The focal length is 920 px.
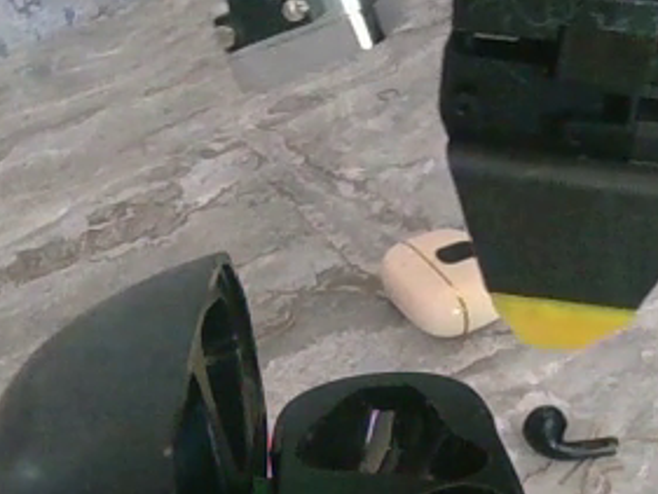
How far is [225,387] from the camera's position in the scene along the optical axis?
0.082 meters

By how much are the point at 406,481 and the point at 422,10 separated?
59.8 centimetres

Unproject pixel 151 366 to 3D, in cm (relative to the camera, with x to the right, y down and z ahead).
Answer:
(-1.2, 0.8, 6.5)

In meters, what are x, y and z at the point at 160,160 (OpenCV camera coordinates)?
(-0.089, -0.045, 0.505)

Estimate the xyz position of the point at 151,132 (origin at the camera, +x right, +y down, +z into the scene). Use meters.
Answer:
(-0.099, -0.063, 0.533)

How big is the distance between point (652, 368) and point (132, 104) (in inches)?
14.06

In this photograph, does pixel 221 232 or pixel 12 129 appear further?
pixel 12 129

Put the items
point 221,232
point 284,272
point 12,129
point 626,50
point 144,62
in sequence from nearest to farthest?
point 626,50, point 284,272, point 221,232, point 12,129, point 144,62

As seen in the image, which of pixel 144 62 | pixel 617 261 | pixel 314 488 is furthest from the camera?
pixel 144 62

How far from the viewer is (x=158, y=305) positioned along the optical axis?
74 mm

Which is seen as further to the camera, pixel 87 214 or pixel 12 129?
pixel 12 129

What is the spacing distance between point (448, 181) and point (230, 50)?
241 mm

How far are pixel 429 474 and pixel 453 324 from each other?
26.9 cm

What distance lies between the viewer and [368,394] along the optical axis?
0.294ft

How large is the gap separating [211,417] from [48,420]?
1.3 cm

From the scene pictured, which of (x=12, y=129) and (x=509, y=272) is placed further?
(x=12, y=129)

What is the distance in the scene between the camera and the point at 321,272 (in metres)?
0.406

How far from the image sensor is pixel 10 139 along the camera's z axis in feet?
1.787

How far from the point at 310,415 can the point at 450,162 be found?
12.7 cm

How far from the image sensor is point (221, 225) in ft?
1.463

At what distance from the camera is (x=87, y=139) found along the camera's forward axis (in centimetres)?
53.5

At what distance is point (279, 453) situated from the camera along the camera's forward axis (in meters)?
0.082

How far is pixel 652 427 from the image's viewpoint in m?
0.310
